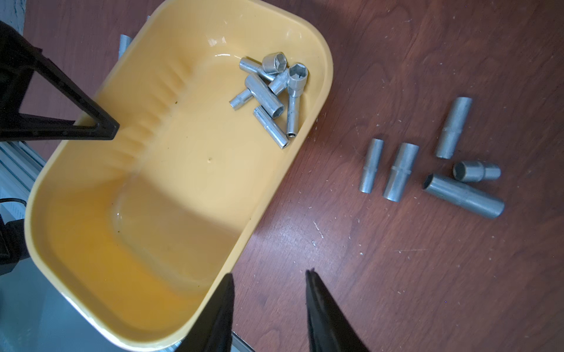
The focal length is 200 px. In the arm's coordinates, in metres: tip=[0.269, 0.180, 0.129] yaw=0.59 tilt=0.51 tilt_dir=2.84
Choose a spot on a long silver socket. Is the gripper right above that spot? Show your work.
Long silver socket: at (453, 191)
Where the gripper would land: (313, 217)
Error right in the picture ≈ 0.109 m
Error up in the picture ≈ 0.034 m
Picture right, in the arm's axes = (cos(yaw), sin(yaw)) = (cos(0.59), sin(0.59)) = (0.831, 0.556)
Picture up, in the arm's axes = (-sin(yaw), cos(yaw)) = (-0.556, 0.831)
Move = error right × picture right + error up × picture up = 0.109 × (0.831, 0.556) + 0.034 × (-0.556, 0.831) = (0.072, 0.089) m
Target = tip + move = (0.269, 0.180) + (0.072, 0.089) = (0.341, 0.269) m
Length of the move = √(0.072² + 0.089²) = 0.114 m
Lined up (within 0.02 m)? 0.114 ≥ 0.02, so no
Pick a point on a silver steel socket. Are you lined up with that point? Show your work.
Silver steel socket: at (377, 143)
Where the gripper would land: (313, 217)
Error right in the picture ≈ 0.055 m
Error up in the picture ≈ 0.070 m
Picture right, in the arm's axes = (cos(yaw), sin(yaw)) = (cos(0.59), sin(0.59)) = (0.831, 0.556)
Picture up, in the arm's axes = (-sin(yaw), cos(yaw)) = (-0.556, 0.831)
Move = error right × picture right + error up × picture up = 0.055 × (0.831, 0.556) + 0.070 × (-0.556, 0.831) = (0.007, 0.089) m
Target = tip + move = (0.269, 0.180) + (0.007, 0.089) = (0.276, 0.269) m
Length of the move = √(0.007² + 0.089²) = 0.089 m
Lined up (within 0.02 m)? 0.089 ≥ 0.02, so no
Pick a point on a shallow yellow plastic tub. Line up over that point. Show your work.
Shallow yellow plastic tub: at (147, 206)
Where the gripper would land: (313, 217)
Error right in the picture ≈ -0.194 m
Error up in the picture ≈ 0.003 m
Picture right, in the arm's axes = (cos(yaw), sin(yaw)) = (cos(0.59), sin(0.59)) = (0.831, 0.556)
Picture up, in the arm's axes = (-sin(yaw), cos(yaw)) = (-0.556, 0.831)
Move = error right × picture right + error up × picture up = -0.194 × (0.831, 0.556) + 0.003 × (-0.556, 0.831) = (-0.163, -0.105) m
Target = tip + move = (0.269, 0.180) + (-0.163, -0.105) = (0.106, 0.075) m
Length of the move = √((-0.163)² + (-0.105)²) = 0.194 m
Lined up before the move (within 0.02 m)? 0.194 ≥ 0.02, so no
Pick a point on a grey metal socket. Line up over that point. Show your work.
Grey metal socket: at (455, 121)
Where the gripper would land: (313, 217)
Error right in the picture ≈ 0.109 m
Error up in the picture ≈ 0.084 m
Picture right, in the arm's axes = (cos(yaw), sin(yaw)) = (cos(0.59), sin(0.59)) = (0.831, 0.556)
Picture up, in the arm's axes = (-sin(yaw), cos(yaw)) = (-0.556, 0.831)
Move = error right × picture right + error up × picture up = 0.109 × (0.831, 0.556) + 0.084 × (-0.556, 0.831) = (0.044, 0.130) m
Target = tip + move = (0.269, 0.180) + (0.044, 0.130) = (0.313, 0.310) m
Length of the move = √(0.044² + 0.130²) = 0.137 m
Lined up before the move (within 0.02 m)? 0.137 ≥ 0.02, so no
